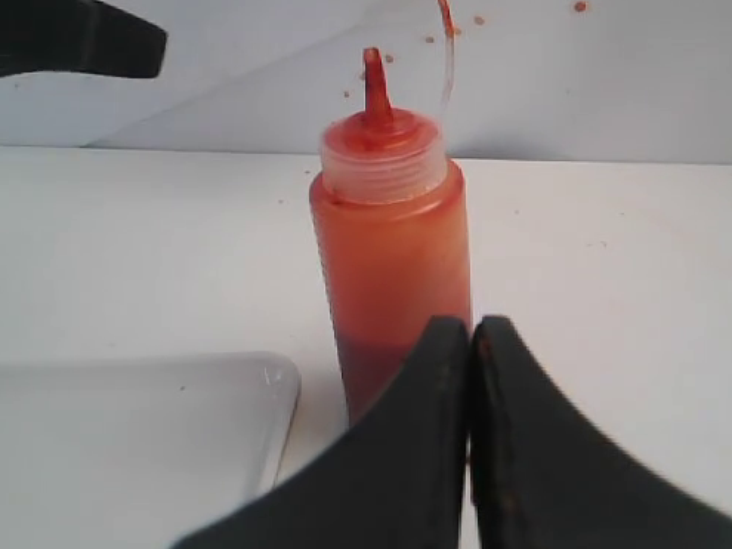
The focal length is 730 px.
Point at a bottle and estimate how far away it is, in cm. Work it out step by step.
Position in the image: (388, 188)
Endpoints: (318, 243), (465, 216)
Size in the image = √((465 − 318)² + (243 − 216)²) = 149 px
True size ≈ 7.1 cm
Distance from the camera = focal length × true size ÷ size in the image = 730 × 7.1 ÷ 149 = 34.8 cm
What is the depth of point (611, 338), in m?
0.49
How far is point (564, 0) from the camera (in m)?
0.65
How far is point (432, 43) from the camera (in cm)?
69.1
